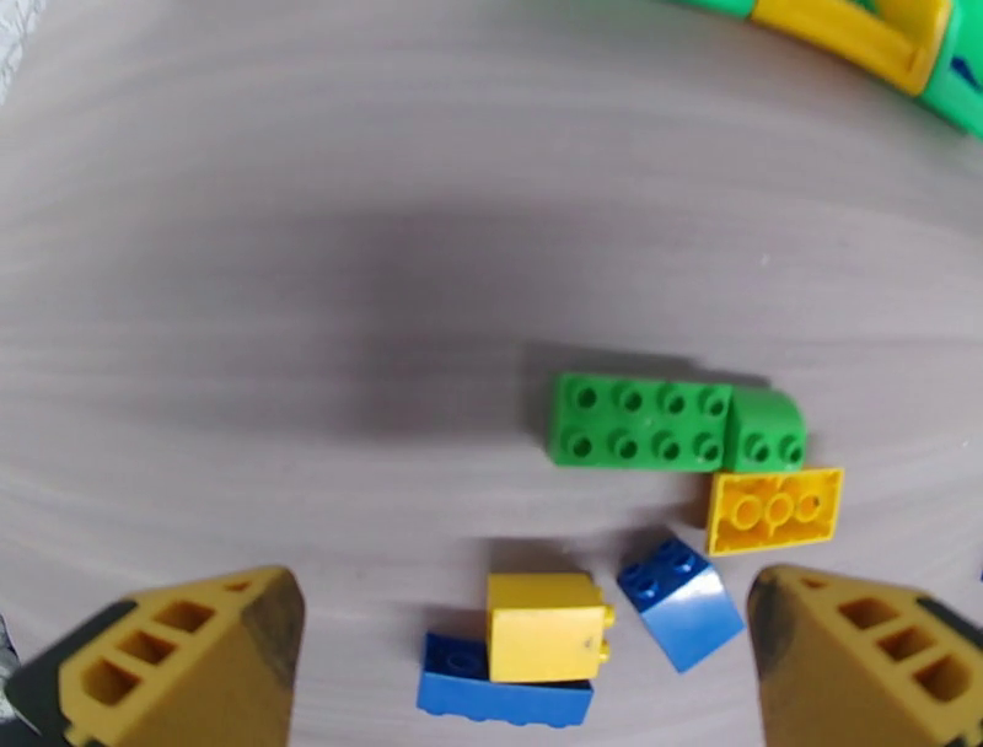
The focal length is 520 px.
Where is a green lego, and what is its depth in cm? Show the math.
Position in the image: (622, 424)
Endpoints: (636, 468), (643, 380)
Span in the image = sqrt((643 - 636)^2 + (468 - 380)^2) = 88 px
True span: about 3.0 cm
Distance = focal length * true span / span in the image = 520 * 3.0 / 88 = 17.7 cm
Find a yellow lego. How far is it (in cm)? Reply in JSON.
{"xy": [547, 618], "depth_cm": 15.5}
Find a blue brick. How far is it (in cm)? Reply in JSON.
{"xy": [455, 686], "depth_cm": 15.3}
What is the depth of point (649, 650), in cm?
19.0
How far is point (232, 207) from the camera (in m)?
0.176
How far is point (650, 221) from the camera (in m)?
0.193
